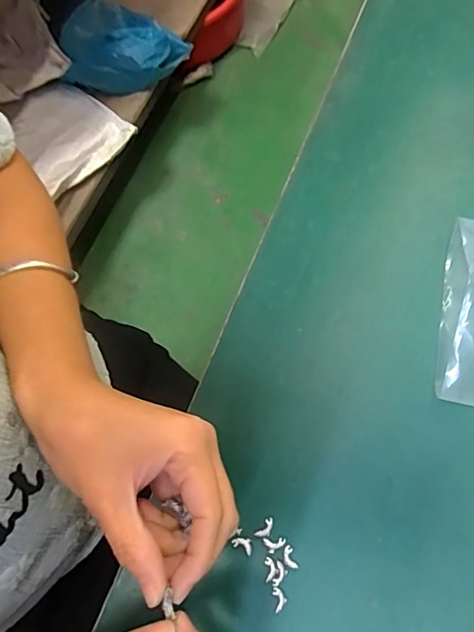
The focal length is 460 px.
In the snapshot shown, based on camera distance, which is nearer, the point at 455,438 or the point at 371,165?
the point at 455,438

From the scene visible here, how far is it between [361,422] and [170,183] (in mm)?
1127

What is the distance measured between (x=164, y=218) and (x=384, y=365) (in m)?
1.03

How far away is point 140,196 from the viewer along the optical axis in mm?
1326

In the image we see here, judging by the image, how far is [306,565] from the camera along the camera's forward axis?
27.3cm

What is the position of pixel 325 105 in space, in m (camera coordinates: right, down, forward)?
(0.081, -0.174, 0.402)

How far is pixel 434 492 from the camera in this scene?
0.28 meters

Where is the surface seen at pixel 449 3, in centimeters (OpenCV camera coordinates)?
(19.7, -27.7, 41.7)

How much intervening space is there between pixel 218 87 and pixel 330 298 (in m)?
1.23

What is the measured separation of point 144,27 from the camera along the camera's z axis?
1.09 metres

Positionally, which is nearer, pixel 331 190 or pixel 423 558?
pixel 423 558

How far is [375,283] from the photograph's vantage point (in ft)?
1.10

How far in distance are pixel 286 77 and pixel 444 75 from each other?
3.445ft

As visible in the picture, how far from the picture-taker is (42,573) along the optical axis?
31.5cm

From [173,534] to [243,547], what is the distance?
2.89 inches

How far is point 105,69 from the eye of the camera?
1108mm

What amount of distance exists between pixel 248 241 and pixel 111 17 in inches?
21.09

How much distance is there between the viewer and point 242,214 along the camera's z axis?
1.23 m

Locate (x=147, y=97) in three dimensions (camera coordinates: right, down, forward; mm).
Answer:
(-180, -488, 1165)

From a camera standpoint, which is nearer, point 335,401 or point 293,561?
point 293,561

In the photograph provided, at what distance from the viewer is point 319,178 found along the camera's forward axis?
375 millimetres
